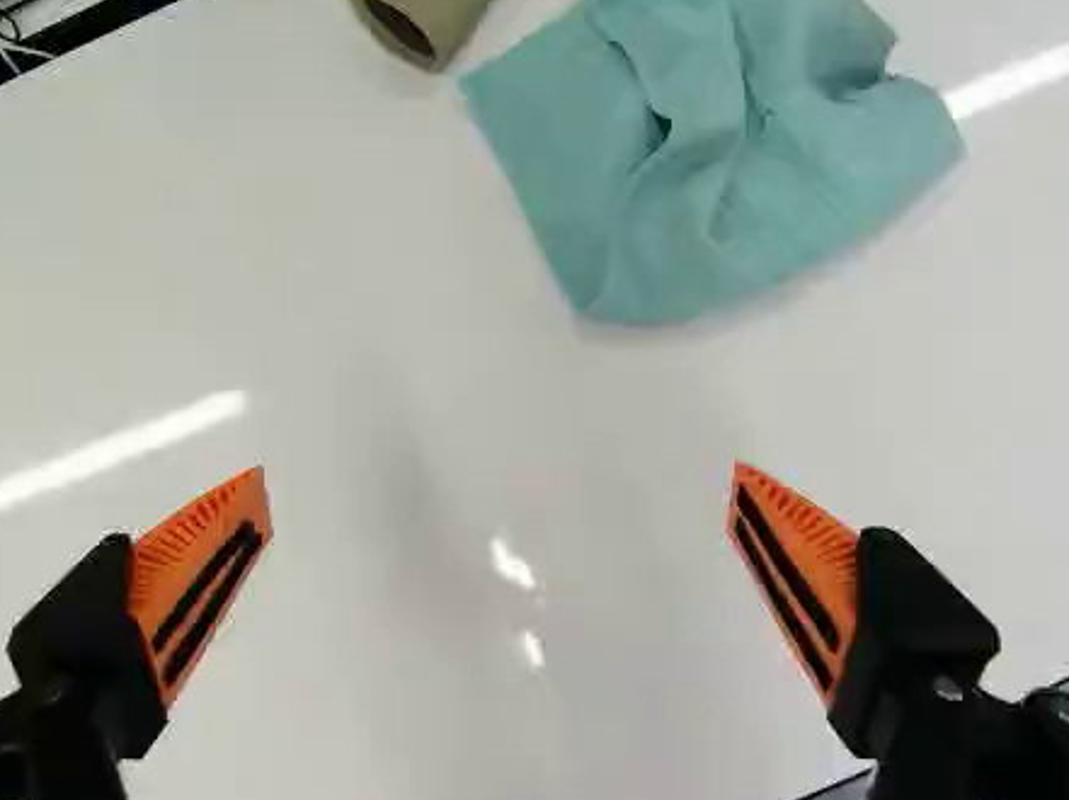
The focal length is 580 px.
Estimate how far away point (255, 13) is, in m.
0.423
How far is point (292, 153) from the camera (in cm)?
38.3
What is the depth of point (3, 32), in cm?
44.6
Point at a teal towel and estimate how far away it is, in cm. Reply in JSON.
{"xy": [701, 132], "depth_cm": 29.2}
